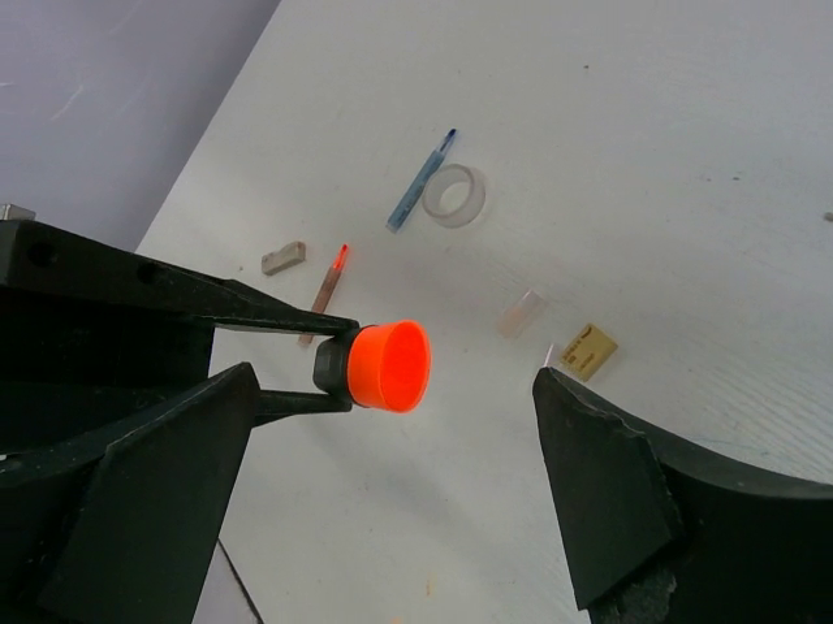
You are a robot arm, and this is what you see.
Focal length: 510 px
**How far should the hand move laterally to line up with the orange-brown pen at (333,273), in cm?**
left by 7.5 centimetres

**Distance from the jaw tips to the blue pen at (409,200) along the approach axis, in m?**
around 0.291 metres

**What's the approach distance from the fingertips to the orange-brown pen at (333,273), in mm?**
around 261 millimetres

